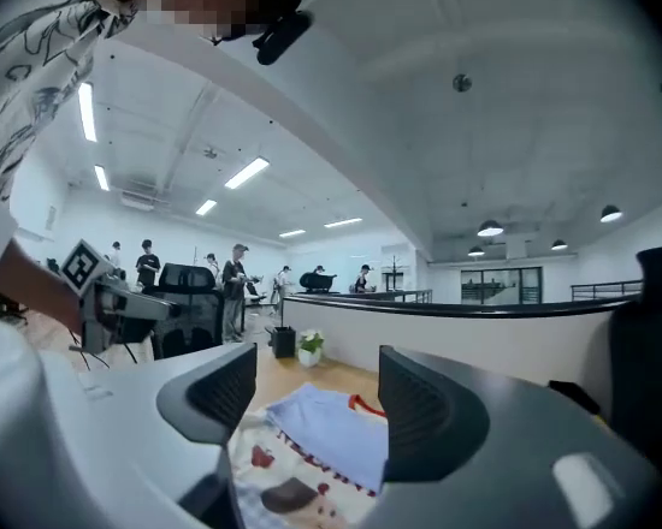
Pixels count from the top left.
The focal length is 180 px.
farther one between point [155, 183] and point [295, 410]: point [155, 183]
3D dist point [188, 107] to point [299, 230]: 4.98m
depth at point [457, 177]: 3.41m
